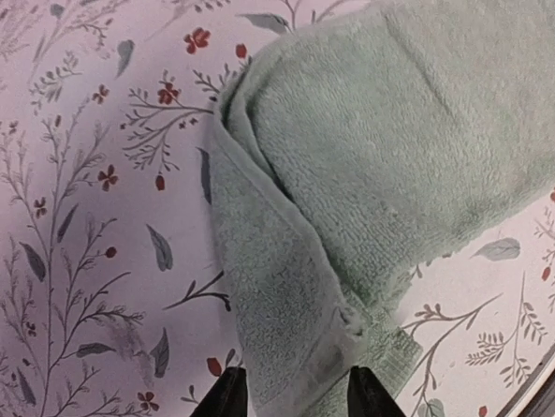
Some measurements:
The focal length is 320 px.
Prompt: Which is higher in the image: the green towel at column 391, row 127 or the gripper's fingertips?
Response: The green towel at column 391, row 127 is higher in the image.

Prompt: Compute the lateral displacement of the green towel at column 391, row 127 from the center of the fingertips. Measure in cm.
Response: 4.6 centimetres right, roughly.

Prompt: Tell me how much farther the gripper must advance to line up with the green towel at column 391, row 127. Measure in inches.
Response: Something like 3.6 inches.

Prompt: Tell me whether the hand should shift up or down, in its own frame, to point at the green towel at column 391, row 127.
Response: It's up in the gripper's frame.

